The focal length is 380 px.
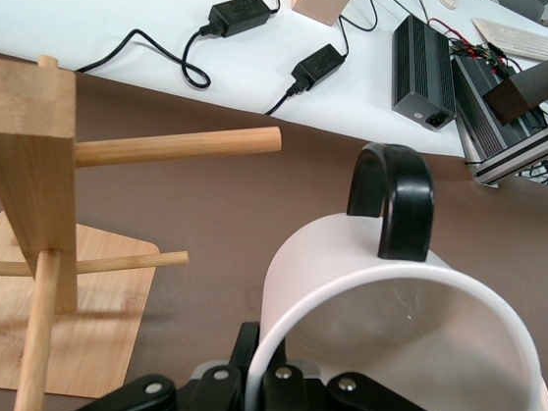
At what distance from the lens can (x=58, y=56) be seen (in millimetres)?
505

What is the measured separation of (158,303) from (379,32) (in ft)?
2.471

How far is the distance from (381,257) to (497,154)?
765 millimetres

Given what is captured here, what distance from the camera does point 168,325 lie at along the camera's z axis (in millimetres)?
424

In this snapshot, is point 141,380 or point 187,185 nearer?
point 141,380

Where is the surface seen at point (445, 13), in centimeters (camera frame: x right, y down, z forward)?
(48.3, -54.3, 104.1)

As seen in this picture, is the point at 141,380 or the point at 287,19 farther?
the point at 287,19

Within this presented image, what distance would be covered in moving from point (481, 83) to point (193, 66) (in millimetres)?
651

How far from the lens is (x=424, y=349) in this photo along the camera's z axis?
7.27 inches

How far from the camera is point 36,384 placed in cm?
16.5

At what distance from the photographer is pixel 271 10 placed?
2.288ft

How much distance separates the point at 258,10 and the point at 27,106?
0.637 metres

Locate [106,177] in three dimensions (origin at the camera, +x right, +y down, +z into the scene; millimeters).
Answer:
(-200, -34, 460)

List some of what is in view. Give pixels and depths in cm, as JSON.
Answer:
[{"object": "rack peg", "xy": [177, 145], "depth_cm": 14.7}, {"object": "black handle", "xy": [392, 198], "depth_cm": 11.8}]

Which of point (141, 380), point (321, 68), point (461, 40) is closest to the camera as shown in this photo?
point (141, 380)

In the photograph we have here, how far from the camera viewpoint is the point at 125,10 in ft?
1.898

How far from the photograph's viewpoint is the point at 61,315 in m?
0.381

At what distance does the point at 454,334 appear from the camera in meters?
0.169
